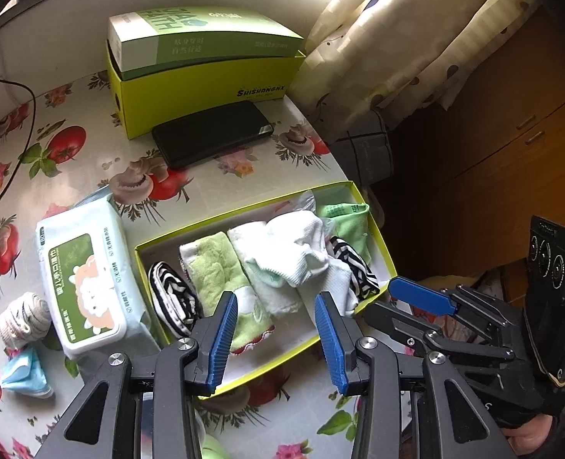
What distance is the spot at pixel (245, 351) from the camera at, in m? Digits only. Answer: 0.220
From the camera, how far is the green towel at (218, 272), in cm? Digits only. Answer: 19.9
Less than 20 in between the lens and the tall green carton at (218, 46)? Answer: yes
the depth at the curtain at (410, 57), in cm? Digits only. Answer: 31.4
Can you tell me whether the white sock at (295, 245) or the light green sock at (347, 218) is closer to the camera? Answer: white sock
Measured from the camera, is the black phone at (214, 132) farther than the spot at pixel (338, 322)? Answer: yes
